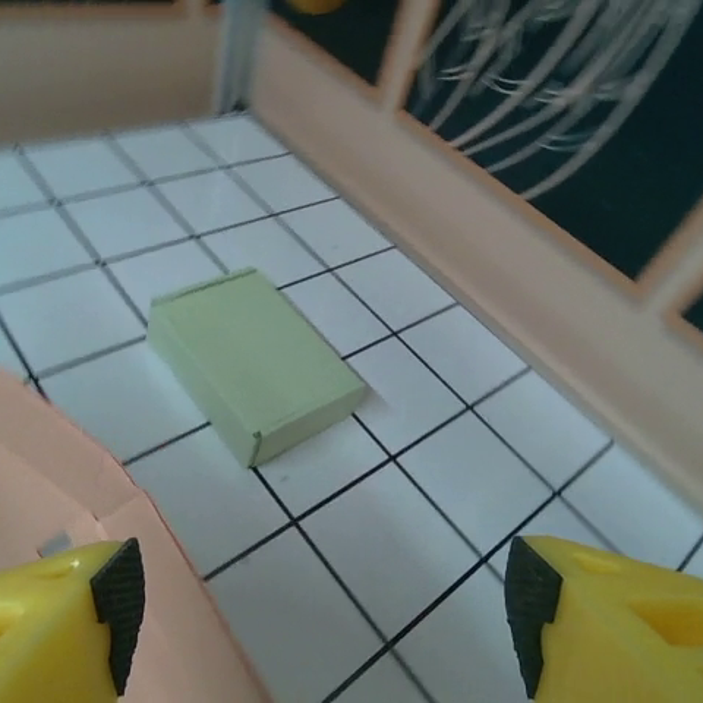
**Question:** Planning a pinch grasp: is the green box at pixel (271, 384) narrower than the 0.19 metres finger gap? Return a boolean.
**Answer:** True

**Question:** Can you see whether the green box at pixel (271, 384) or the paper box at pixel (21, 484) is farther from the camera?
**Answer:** The green box

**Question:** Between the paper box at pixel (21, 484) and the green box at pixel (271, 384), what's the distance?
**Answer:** Roughly 0.258 metres

